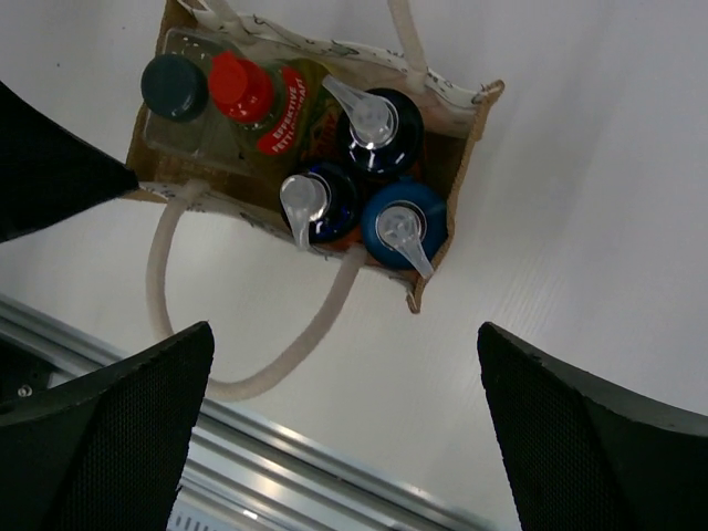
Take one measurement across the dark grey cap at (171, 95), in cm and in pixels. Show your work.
Physical span ~ 3.5 cm
Edge pixels: (164, 118), (185, 56)
Apparent span = sqrt((185 - 164)**2 + (118 - 56)**2) = 65 px
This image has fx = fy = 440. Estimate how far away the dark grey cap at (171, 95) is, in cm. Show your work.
Distance from the camera = focal length * physical span / apparent span = 440 * 3.5 / 65 = 23.7 cm
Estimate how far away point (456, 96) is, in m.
0.25
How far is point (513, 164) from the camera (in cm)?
38.0
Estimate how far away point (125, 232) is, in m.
0.45
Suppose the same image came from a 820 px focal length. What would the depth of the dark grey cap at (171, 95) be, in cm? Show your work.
Distance from the camera = focal length * physical span / apparent span = 820 * 3.5 / 65 = 44.2 cm
